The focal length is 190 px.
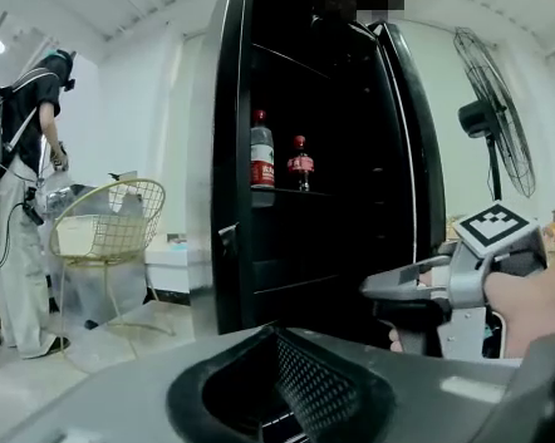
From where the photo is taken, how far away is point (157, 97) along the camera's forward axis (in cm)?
124.6

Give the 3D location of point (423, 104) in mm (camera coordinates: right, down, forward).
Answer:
(286, -232, 289)

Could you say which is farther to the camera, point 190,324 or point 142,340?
point 190,324

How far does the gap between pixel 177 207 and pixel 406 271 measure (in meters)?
1.479

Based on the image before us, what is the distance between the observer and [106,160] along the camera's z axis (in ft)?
4.176

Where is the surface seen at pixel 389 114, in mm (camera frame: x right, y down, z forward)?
(230, -221, 332)

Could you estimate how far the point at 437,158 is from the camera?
0.286 meters

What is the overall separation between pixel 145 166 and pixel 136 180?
2.835 ft

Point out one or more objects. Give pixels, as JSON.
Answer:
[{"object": "shelf", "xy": [300, 192]}, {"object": "open fridge", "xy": [231, 146]}]

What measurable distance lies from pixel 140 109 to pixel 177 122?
13.72 inches

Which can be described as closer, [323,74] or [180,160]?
[323,74]

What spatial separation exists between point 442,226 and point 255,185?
0.365 metres

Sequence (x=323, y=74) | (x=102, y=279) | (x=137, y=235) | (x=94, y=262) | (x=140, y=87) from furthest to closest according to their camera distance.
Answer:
(x=140, y=87)
(x=102, y=279)
(x=137, y=235)
(x=94, y=262)
(x=323, y=74)

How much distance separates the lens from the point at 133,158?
1.224m

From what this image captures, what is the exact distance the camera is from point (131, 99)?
125.5 centimetres

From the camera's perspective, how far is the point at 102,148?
128.7 cm

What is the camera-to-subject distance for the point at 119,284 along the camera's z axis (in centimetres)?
95.1

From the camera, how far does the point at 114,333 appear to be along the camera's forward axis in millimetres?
727
